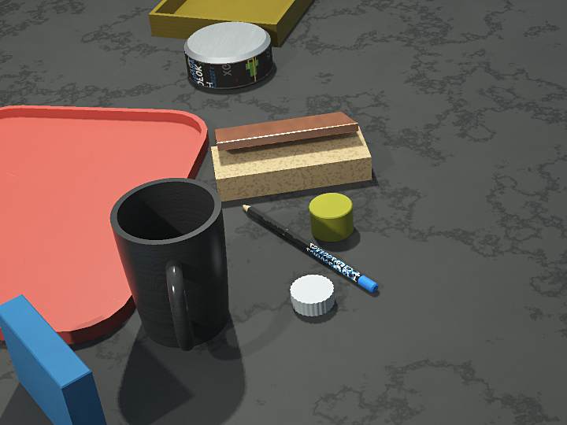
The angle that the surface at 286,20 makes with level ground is 90°.
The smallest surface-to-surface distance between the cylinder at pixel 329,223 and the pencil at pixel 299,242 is 0.4 inches.
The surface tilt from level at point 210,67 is 89°.
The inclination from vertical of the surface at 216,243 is 2°.
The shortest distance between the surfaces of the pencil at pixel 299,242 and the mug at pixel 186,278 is 2.9 inches.
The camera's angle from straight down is 53°.
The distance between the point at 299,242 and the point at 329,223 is 1.0 inches.
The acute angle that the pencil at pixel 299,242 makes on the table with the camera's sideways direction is 48°.
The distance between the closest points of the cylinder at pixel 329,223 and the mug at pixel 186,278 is 3.5 inches.
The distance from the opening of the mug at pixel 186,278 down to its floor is 3.5 inches.
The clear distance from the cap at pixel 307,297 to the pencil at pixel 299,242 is 0.7 inches.
